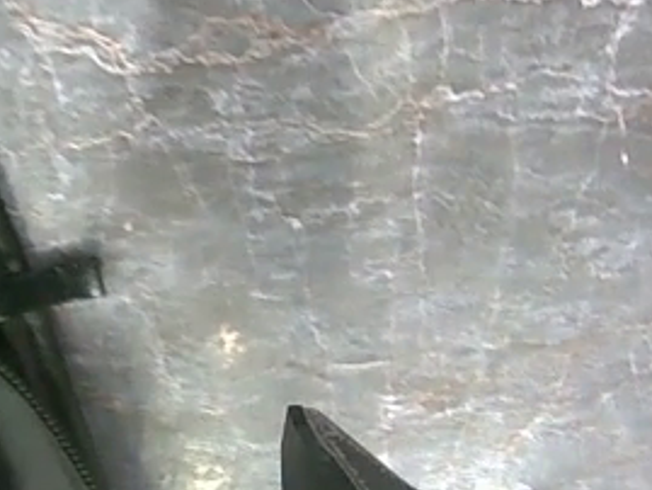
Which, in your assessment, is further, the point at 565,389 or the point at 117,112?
the point at 565,389

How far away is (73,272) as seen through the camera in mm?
176

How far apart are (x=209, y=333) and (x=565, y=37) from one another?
0.084 metres

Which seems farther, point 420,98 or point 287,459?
point 420,98

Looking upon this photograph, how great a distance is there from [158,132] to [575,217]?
8.0 centimetres

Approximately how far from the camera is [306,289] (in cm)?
18.8

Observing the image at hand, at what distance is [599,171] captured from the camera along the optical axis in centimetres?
18.5

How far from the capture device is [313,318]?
191mm

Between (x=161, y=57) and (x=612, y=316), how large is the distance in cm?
10.4

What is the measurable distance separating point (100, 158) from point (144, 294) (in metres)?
0.030

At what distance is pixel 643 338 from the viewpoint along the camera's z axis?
20.4 cm

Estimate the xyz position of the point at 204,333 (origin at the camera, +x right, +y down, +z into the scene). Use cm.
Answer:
(-2.4, 1.8, 18.9)

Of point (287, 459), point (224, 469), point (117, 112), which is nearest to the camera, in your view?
point (287, 459)

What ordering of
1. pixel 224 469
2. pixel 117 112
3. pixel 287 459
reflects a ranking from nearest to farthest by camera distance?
pixel 287 459 → pixel 117 112 → pixel 224 469

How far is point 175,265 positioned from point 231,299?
13 mm

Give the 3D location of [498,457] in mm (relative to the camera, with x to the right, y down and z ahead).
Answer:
(37, 47, 215)

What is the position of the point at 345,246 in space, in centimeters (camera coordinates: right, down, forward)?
(0.3, 0.0, 18.4)

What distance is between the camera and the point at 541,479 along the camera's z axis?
8.64 inches

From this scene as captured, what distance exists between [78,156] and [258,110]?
1.30 inches

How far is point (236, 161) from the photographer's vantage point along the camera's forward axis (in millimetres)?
173

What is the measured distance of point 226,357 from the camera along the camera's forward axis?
7.59 inches

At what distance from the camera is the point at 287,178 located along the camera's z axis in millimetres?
176

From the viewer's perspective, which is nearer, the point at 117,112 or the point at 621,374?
the point at 117,112
